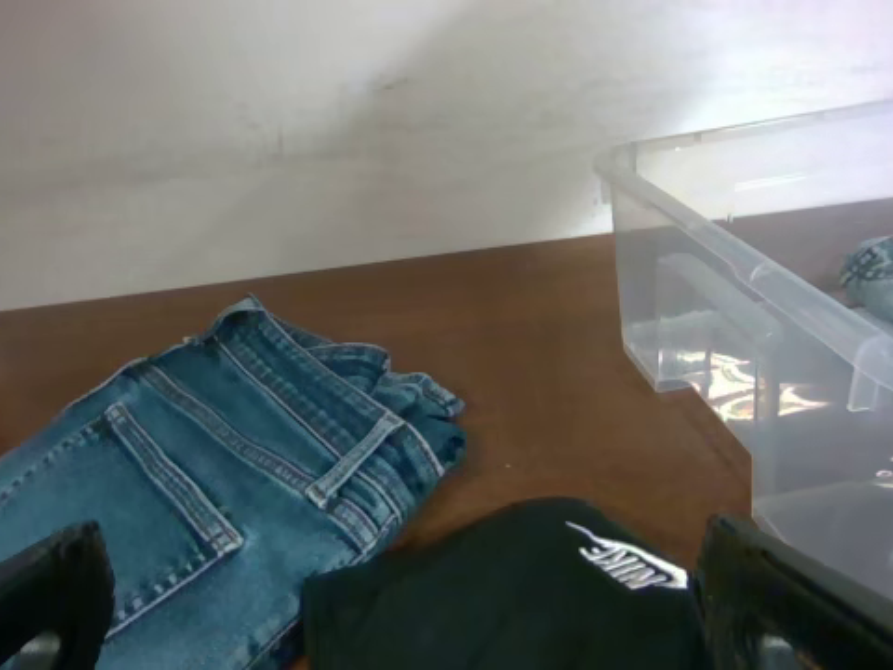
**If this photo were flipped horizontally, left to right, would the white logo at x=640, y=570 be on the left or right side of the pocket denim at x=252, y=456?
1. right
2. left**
2

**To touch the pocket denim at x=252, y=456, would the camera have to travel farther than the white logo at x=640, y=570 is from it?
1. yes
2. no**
1

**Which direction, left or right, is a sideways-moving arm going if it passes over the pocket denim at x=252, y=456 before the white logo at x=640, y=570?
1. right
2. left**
1

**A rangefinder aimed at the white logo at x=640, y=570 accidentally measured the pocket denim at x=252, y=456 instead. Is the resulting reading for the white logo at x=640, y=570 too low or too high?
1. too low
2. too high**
2

